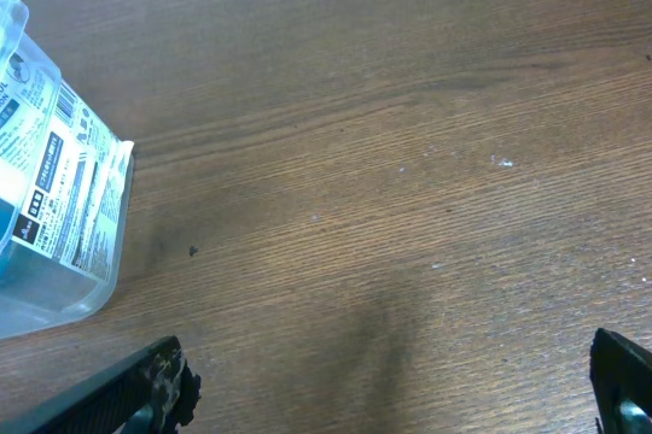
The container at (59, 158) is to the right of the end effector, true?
nope
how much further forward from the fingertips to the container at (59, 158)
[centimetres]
10 cm
